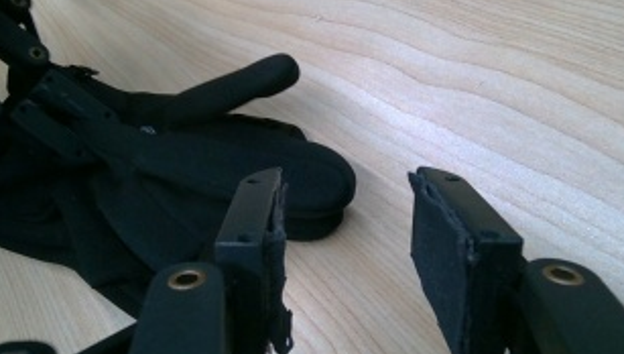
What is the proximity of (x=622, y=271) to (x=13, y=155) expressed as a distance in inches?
9.75

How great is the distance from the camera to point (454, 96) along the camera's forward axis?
177 mm

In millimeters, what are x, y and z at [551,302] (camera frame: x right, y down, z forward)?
(34, 18, 62)

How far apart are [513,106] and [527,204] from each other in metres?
0.040

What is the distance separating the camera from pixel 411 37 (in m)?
0.198

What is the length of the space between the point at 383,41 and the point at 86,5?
230mm

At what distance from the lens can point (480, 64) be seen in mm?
179

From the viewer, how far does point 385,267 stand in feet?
0.506

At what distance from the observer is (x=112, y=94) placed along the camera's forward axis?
0.702ft

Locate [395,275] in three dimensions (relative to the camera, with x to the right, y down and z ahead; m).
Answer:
(0.029, 0.034, 0.152)

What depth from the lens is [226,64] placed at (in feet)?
0.761

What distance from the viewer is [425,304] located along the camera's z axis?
144mm

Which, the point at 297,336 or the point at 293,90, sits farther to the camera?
the point at 293,90

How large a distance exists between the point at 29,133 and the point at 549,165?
20.1 centimetres

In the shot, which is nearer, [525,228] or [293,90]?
[525,228]

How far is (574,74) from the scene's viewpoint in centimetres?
16.3

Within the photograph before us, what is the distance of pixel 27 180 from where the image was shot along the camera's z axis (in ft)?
0.680

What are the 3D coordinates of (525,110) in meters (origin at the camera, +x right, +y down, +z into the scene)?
(0.079, -0.025, 0.164)

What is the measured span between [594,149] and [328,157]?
0.092 metres

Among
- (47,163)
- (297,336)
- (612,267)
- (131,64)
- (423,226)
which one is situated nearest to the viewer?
(423,226)

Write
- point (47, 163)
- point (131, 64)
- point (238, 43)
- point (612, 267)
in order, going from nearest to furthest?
point (612, 267)
point (47, 163)
point (238, 43)
point (131, 64)

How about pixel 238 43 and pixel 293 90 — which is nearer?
pixel 293 90

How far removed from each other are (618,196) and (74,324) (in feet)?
0.695
